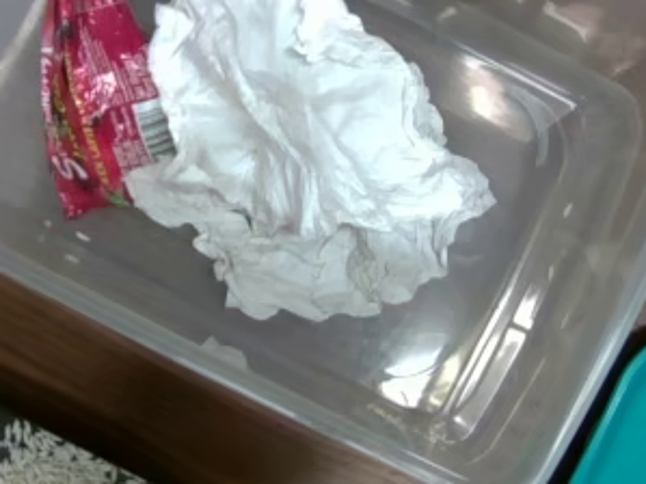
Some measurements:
[request] Does a leftward nudge carry the red wrapper toward the centre or away from the centre of the image?
[reply] Away from the centre.
[request] If a vertical crop line were drawn between the red wrapper and the white tissue, which side, right or left, should you keep to retain the red wrapper?
[reply] Left.
